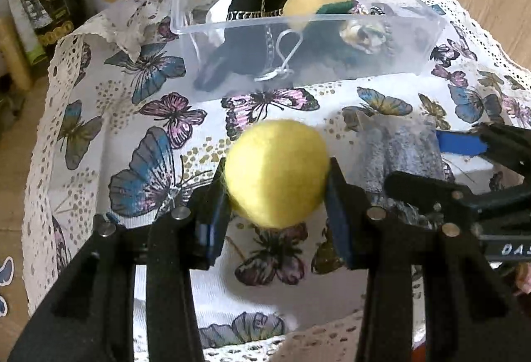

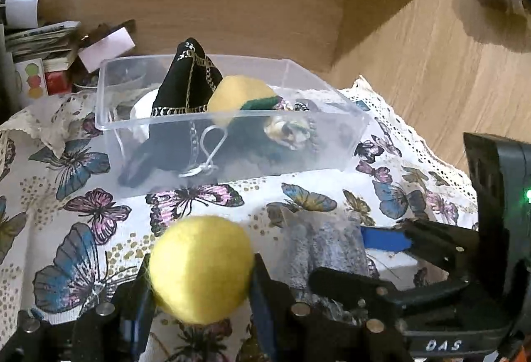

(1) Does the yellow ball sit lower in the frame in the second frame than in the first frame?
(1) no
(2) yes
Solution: 2
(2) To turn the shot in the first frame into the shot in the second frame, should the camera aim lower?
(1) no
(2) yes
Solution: 1
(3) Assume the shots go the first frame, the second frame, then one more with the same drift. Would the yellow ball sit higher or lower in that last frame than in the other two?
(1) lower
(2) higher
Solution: 1
